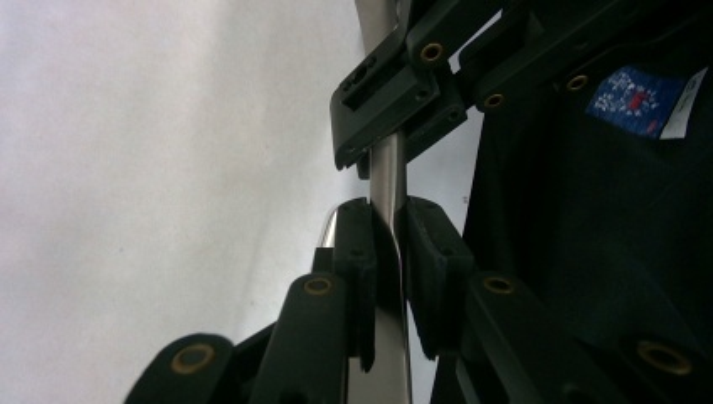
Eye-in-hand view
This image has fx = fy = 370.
Is the spot at pixel (162, 189) in excess of 20cm from the lens? (Y/N) Answer: N.
Looking at this photo, what's the depth of the spot at pixel (158, 192)? No need to be exact. Tell me briefly. Answer: Its depth is about 15cm.
Find the real distance, not the image one, between the spot at pixel (163, 26) and the spot at pixel (74, 51). No need to be exact. Tell me briefly. Answer: My estimate is 4cm.
Say the depth of the spot at pixel (76, 246). No need to be exact. Tell me briefly. Answer: Looks like 14cm.
